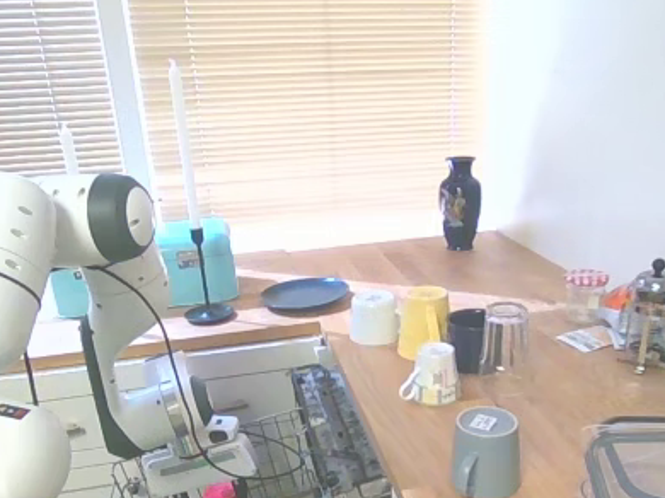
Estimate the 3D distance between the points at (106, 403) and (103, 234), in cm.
34.6
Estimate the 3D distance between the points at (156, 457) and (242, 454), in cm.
15.7
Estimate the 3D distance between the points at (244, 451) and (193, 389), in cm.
17.8
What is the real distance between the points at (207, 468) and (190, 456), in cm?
4.1
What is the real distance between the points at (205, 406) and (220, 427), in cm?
10.4
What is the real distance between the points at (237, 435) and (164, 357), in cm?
19.3
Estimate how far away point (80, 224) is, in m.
0.740
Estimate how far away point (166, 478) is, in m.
1.199
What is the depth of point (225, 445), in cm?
117.2
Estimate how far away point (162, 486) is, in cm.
120.4
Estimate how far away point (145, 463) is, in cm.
119.2
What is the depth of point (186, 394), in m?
1.051
